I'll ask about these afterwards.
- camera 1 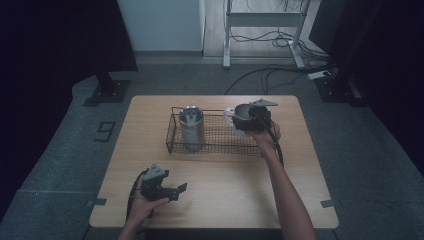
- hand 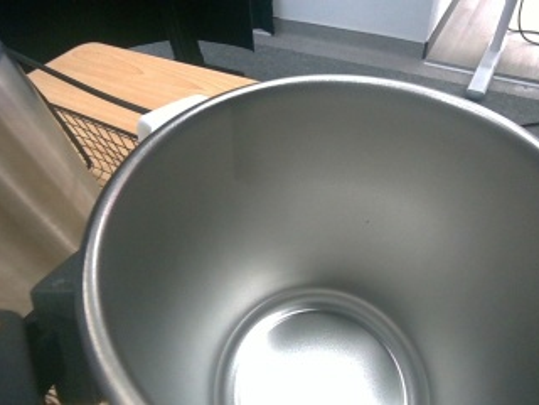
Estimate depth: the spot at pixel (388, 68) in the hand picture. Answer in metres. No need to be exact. Roughly 1.5 m.
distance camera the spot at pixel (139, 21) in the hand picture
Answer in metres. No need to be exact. Somewhere near 1.3 m.
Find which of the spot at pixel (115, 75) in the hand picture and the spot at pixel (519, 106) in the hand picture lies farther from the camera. The spot at pixel (519, 106) in the hand picture sits farther back.
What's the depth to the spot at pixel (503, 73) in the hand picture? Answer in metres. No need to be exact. 1.4 m.
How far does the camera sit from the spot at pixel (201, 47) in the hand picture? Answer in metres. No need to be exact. Estimated at 1.8 m.
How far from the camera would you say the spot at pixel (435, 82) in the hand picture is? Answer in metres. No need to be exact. Estimated at 1.4 m.
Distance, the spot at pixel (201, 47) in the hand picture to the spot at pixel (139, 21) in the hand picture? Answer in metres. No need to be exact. roughly 0.6 m
